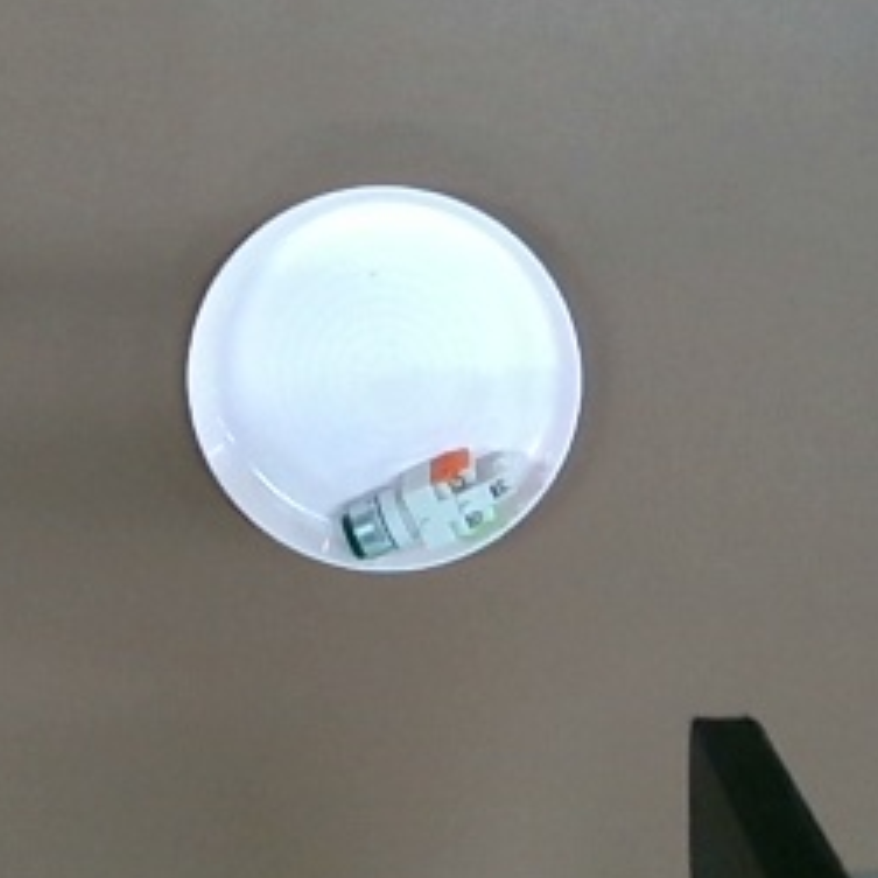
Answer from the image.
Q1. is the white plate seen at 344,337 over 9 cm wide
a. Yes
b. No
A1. a. Yes

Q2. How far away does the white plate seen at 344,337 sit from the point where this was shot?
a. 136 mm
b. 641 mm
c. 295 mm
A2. b. 641 mm

